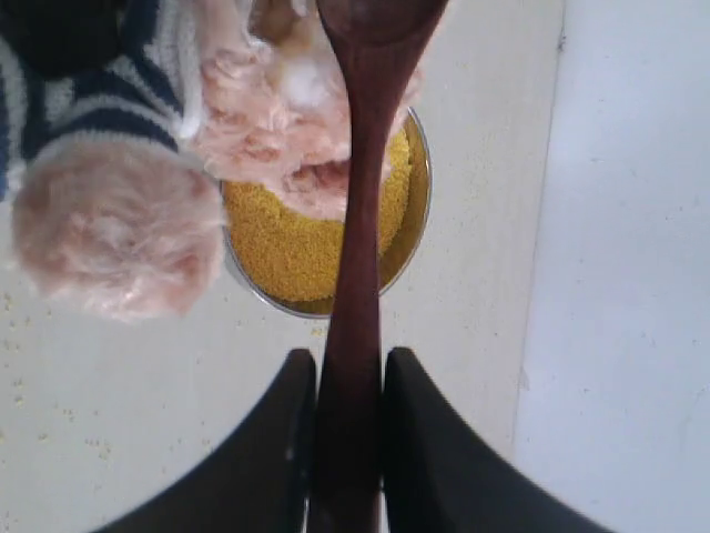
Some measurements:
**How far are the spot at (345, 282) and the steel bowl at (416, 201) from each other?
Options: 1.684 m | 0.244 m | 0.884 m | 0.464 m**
0.244 m

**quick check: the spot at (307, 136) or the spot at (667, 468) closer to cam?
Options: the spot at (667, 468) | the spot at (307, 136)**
the spot at (307, 136)

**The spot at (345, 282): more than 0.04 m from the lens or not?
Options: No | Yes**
Yes

